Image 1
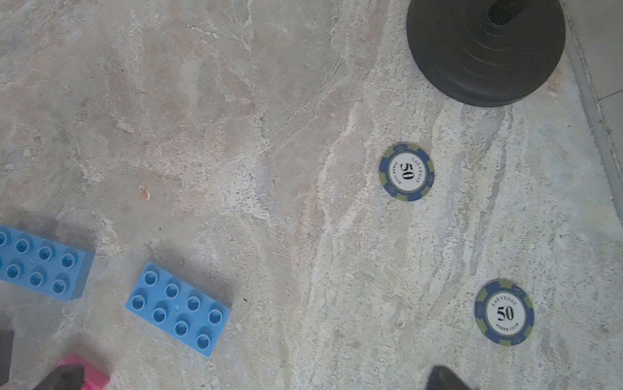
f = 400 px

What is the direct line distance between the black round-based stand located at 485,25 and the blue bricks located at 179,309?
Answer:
28.8 cm
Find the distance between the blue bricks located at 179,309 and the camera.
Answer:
25.8 cm
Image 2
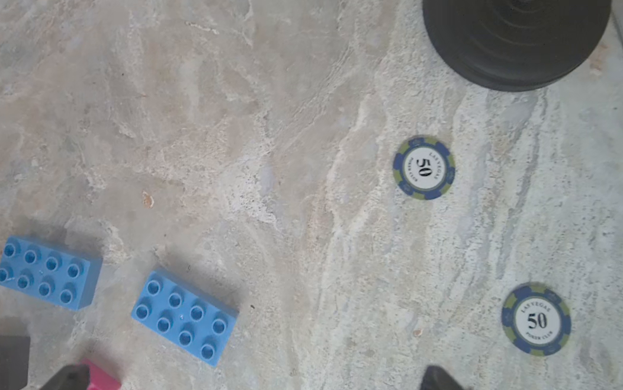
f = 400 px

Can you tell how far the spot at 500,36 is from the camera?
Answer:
27.8 cm
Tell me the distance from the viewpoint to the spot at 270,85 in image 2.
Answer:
28.6 cm
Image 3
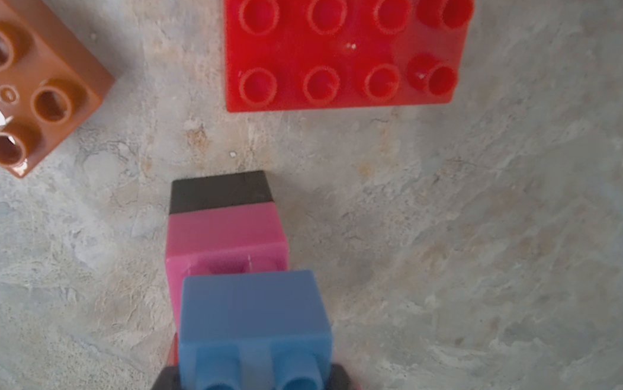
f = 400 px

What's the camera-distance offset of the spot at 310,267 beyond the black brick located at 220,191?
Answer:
3.9 cm
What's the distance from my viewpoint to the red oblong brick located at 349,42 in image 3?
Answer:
10.4 cm
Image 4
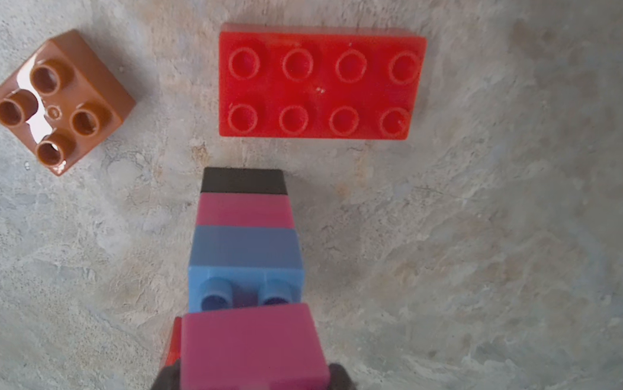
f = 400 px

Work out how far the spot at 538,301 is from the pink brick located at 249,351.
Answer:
17.6 cm
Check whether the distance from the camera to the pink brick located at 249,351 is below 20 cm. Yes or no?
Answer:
yes
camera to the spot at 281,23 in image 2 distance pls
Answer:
28.8 cm
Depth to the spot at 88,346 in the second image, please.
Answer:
27.1 cm
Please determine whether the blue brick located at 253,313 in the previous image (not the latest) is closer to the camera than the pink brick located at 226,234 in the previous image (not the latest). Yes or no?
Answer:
yes
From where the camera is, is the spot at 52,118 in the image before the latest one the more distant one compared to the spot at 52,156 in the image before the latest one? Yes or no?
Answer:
no
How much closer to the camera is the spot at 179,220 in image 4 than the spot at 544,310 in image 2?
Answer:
12.4 cm
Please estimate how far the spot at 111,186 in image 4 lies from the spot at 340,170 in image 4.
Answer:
9.3 cm
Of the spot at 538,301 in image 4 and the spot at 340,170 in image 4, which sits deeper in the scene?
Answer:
the spot at 538,301 in image 4
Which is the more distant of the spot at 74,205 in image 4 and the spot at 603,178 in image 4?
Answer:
the spot at 603,178 in image 4
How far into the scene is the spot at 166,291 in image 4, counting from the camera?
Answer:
18.0 cm
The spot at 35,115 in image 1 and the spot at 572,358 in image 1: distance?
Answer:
41.9 cm
